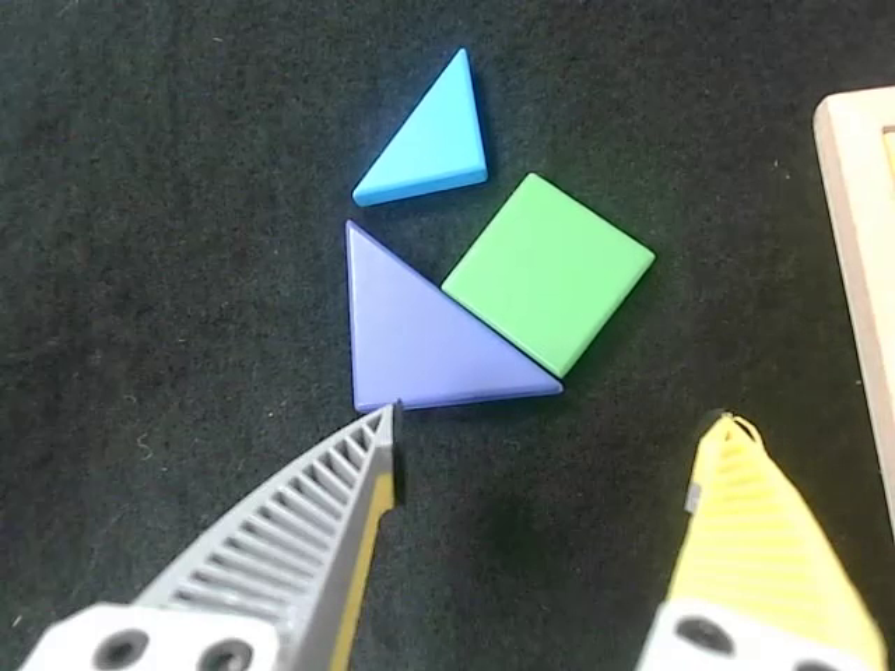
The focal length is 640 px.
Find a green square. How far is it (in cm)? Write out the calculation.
Location: (548, 273)
Endpoints: (500, 335), (593, 212)
Span in pixels = √((593 - 500)² + (335 - 212)²) = 154 px
Real span ≈ 3.4 cm
Distance from the camera = focal length · real span / span in pixels = 640 · 3.4 / 154 = 14.1 cm
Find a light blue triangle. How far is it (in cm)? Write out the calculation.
Location: (427, 137)
Endpoints: (405, 122), (483, 181)
Span in pixels = √((483 - 405)² + (181 - 122)²) = 98 px
Real span ≈ 2.4 cm
Distance from the camera = focal length · real span / span in pixels = 640 · 2.4 / 98 = 15.7 cm
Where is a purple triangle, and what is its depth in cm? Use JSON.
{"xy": [413, 337], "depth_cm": 14.2}
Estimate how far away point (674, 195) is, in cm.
15.0
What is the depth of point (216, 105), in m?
0.178
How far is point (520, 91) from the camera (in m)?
0.163
